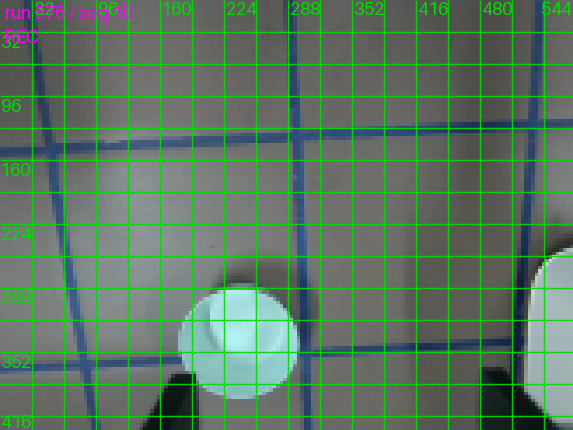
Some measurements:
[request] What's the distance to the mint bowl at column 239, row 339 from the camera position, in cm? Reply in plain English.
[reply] The depth is 50.9 centimetres.
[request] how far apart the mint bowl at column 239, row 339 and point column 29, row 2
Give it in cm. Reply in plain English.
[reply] About 39.0 centimetres, straight-line.
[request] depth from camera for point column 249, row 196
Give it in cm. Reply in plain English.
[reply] About 47.4 centimetres.
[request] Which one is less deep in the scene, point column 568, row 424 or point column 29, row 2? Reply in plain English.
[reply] It's point column 29, row 2.
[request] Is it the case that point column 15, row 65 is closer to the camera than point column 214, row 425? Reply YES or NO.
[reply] YES
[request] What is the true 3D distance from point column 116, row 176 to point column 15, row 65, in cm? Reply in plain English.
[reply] My estimate is 13.8 centimetres.
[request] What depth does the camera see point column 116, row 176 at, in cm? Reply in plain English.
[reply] It's 46.9 centimetres away.
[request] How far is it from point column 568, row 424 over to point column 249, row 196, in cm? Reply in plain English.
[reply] Roughly 45.2 centimetres in a straight line.
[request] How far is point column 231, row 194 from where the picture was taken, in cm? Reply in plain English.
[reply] The camera is 47.3 centimetres from point column 231, row 194.
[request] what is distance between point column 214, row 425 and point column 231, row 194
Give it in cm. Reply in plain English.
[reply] I'd say 27.2 centimetres.
